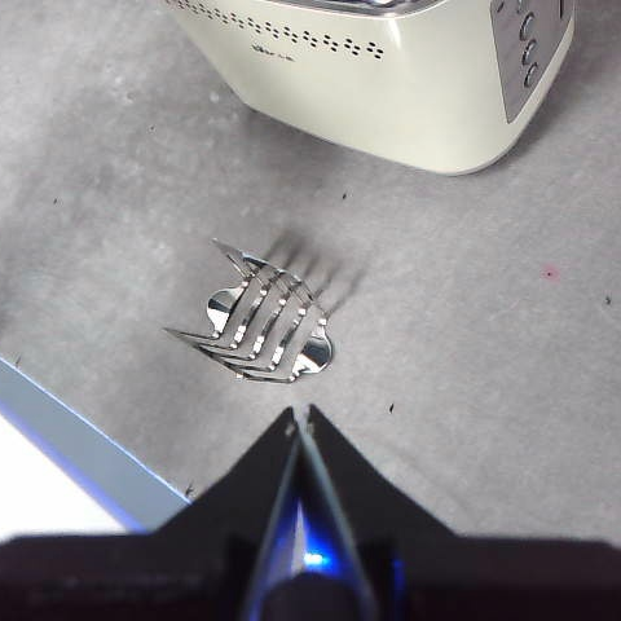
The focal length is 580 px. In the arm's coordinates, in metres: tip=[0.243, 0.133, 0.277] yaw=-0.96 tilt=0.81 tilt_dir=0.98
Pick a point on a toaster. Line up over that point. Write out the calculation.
Toaster: pixel (434, 84)
Where the gripper would land: (451, 507)
Error right in the picture: about 0.023 m (as if seen from straight overhead; perspective puts the point's pixel left of the landing spot)
Error up in the picture: about 0.202 m
Picture right, in the arm's axes = (cos(yaw), sin(yaw)) = (cos(-0.96), sin(-0.96)) = (0.574, -0.819)
Picture up, in the arm's axes = (-sin(yaw), cos(yaw)) = (0.819, 0.574)
Move = error right * picture right + error up * picture up = 0.023 * (0.574, -0.819) + 0.202 * (0.819, 0.574) = (0.179, 0.097) m
New position = tip + move = (0.243, 0.133) + (0.179, 0.097) = (0.422, 0.230) m
Length of the move = sqrt(0.179^2 + 0.097^2) = 0.204 m
Lined up to begin with (within 0.02 m)? 0.204 >= 0.02, so no
